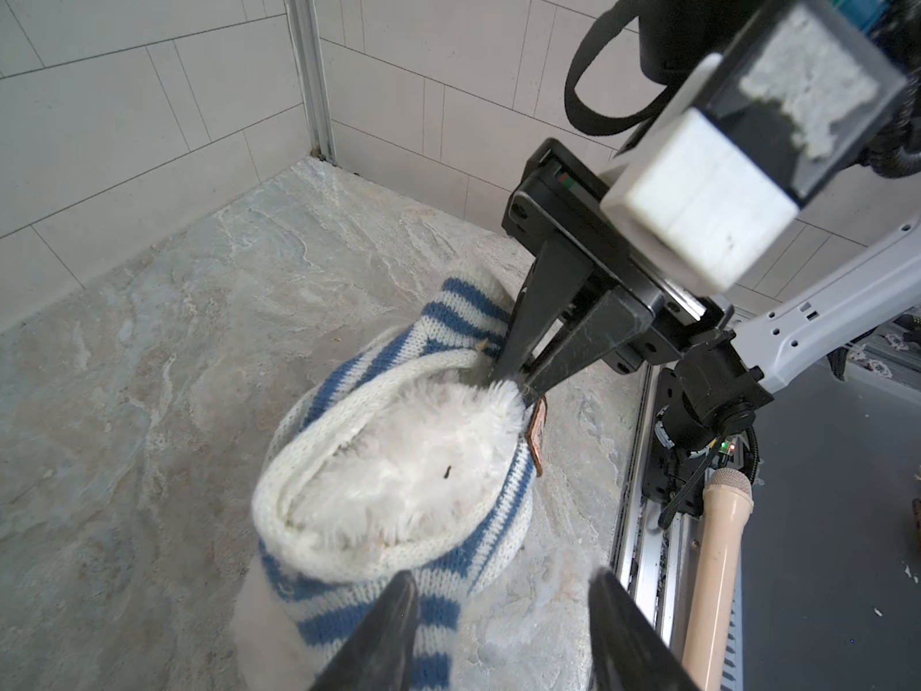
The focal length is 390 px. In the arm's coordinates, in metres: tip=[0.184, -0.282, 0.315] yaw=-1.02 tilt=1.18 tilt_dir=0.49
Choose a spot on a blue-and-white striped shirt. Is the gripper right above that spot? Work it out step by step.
Blue-and-white striped shirt: at (458, 300)
Spot straight below the gripper: (441, 685)
Offset right in the image ≈ -0.016 m (measured in the arm's xy plane; from this camera angle, the point appears right of the landing spot)
Offset up in the image ≈ 0.113 m
Image right, in the arm's axes = (cos(yaw), sin(yaw)) = (cos(-1.02), sin(-1.02)) = (0.523, -0.852)
Image up, in the arm's axes = (-sin(yaw), cos(yaw)) = (0.852, 0.523)
Move = offset right × image right + offset up × image up = -0.016 × (0.523, -0.852) + 0.113 × (0.852, 0.523) = (0.088, 0.073) m
New position = tip + move = (0.184, -0.282) + (0.088, 0.073) = (0.272, -0.209) m
Length of the move = √(0.088² + 0.073²) = 0.114 m
Lined up (within 0.02 m)? 0.114 ≥ 0.02, so no
